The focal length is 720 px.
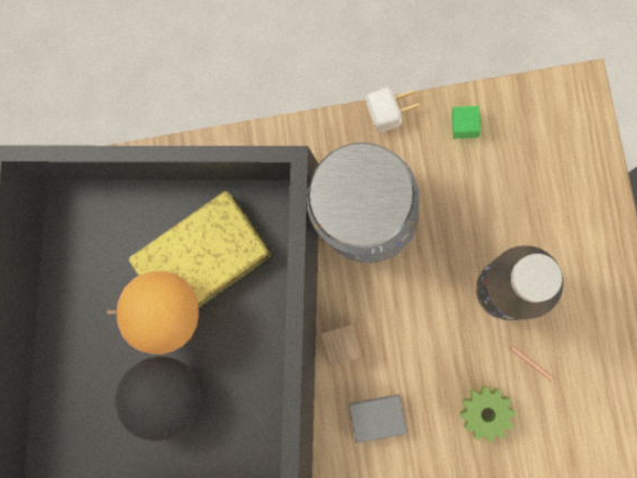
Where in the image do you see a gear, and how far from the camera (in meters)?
[491, 423], 0.571 meters

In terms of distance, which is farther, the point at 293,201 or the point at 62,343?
the point at 62,343

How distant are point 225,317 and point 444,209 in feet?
0.690

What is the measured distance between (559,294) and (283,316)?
0.240m

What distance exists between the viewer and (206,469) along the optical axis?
615 mm

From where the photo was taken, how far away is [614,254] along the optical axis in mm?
593

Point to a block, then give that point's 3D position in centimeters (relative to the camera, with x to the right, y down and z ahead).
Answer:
(466,121), at (12.5, -9.9, 60.0)

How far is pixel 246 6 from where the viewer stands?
5.415 feet

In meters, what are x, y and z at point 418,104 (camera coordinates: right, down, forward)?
(0.086, -0.116, 0.614)

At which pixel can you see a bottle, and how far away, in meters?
[520, 284], 0.446 meters

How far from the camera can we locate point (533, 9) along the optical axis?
61.48 inches

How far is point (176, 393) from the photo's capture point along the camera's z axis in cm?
56.8

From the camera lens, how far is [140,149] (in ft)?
1.900

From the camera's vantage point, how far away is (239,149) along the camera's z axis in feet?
1.865

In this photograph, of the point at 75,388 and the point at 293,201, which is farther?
the point at 75,388

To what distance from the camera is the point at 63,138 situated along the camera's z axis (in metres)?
1.670

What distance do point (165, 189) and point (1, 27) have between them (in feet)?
4.298

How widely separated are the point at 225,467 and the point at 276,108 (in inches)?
43.70

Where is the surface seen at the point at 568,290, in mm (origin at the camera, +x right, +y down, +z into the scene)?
(210, 44, 595)
